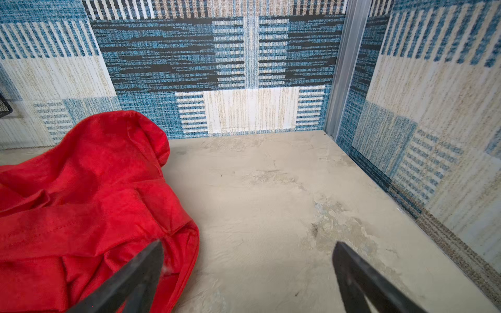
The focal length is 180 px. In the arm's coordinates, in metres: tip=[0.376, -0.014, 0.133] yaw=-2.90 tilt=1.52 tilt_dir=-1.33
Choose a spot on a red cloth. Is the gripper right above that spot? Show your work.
Red cloth: pixel (89, 202)
Where the gripper would land: below the image
Gap right in the image: about -0.165 m
Gap up in the image: about 0.083 m
Image right, in the arm's axes = (cos(yaw), sin(yaw)) = (cos(-2.90), sin(-2.90)) = (-0.971, -0.239)
Image up, in the arm's axes = (-sin(yaw), cos(yaw)) = (0.239, -0.971)
Move = gap right * image right + gap up * image up = -0.165 * (-0.971, -0.239) + 0.083 * (0.239, -0.971) = (0.180, -0.041) m
New position = tip + move = (0.376, -0.014) + (0.180, -0.041) = (0.556, -0.055) m
Distance to move = sqrt(0.180^2 + (-0.041)^2) = 0.185 m
Lined up (within 0.02 m)? 0.185 >= 0.02, so no
